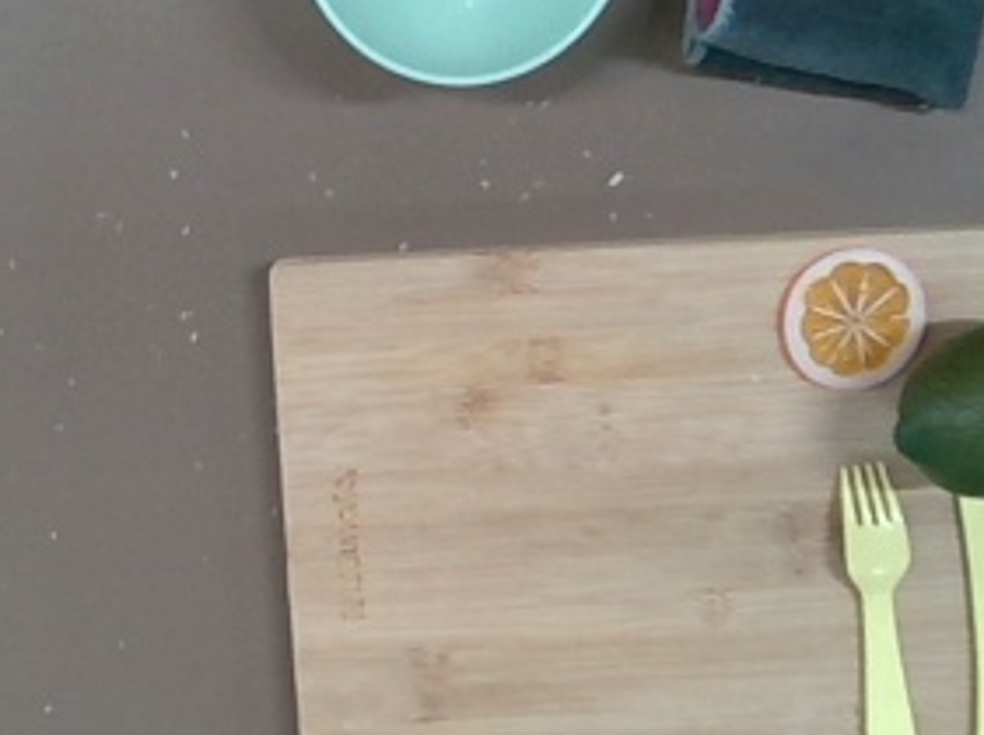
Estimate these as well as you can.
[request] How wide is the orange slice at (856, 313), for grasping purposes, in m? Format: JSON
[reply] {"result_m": 0.057}
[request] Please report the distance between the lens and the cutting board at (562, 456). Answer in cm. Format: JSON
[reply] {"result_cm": 55.8}
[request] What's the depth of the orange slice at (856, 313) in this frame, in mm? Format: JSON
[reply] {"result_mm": 538}
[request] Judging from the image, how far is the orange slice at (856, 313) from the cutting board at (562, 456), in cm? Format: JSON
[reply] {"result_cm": 13.0}
